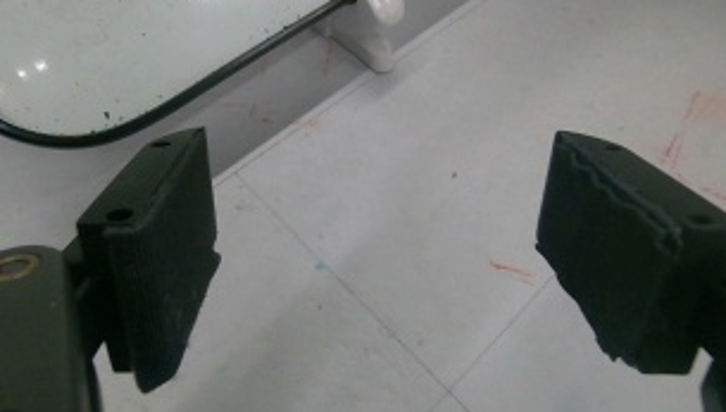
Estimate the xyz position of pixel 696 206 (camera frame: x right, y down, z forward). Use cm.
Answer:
(5.0, 0.0, 7.8)

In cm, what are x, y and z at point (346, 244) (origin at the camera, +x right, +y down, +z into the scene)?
(-0.5, 1.2, 15.7)

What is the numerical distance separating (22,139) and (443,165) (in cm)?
12.2

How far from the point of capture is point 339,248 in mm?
156

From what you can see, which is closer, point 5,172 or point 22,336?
point 22,336

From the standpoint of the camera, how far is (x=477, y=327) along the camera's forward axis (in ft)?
0.484

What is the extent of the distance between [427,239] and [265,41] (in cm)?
7.7

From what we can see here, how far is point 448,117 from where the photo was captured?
185 mm

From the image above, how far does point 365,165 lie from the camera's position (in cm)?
17.2

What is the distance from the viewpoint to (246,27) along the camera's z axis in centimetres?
15.1

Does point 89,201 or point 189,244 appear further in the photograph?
point 89,201

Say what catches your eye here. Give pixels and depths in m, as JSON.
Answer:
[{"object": "small white clip", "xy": [377, 1], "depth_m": 0.166}]

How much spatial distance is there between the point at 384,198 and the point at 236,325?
0.060 m

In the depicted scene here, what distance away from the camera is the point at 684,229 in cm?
7.3

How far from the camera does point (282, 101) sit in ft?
0.600

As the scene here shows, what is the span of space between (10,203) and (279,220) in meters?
0.083

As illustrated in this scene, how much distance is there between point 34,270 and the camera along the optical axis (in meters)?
0.072

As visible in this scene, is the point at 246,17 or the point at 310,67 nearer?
the point at 246,17
